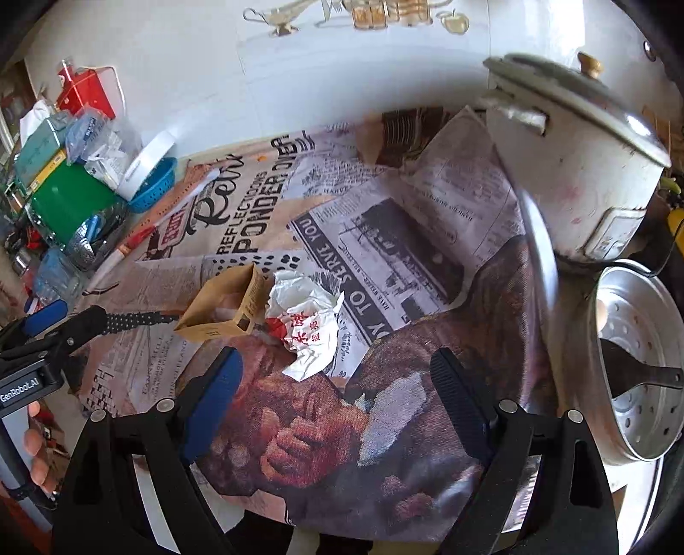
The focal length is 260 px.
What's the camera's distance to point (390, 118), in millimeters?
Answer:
about 395 millimeters
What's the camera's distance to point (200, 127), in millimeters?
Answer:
about 457 millimeters
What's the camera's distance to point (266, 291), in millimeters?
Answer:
about 287 millimeters
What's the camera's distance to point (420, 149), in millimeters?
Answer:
about 404 millimeters
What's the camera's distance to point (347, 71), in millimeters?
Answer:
about 342 millimeters
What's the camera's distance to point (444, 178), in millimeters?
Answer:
about 271 millimeters
